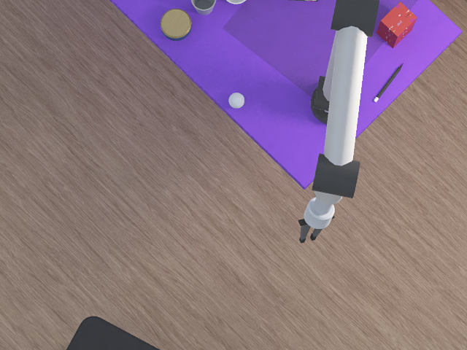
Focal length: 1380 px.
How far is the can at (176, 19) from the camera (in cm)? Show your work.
Physical size: about 8.9 cm
Endpoints: (176, 8), (176, 40)
Size in the image = 40 - 8 = 32 px
Distance = focal length * physical size / size in the image = 1380 * 8.9 / 32 = 383.8 cm
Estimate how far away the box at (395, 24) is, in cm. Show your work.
Physical size: about 7.7 cm
Endpoints: (386, 14), (405, 34)
Size in the image = sqrt((405 - 386)^2 + (34 - 14)^2) = 28 px
Distance = focal length * physical size / size in the image = 1380 * 7.7 / 28 = 379.5 cm
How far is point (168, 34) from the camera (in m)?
3.751
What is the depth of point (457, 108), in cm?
454.5
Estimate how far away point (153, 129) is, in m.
4.538
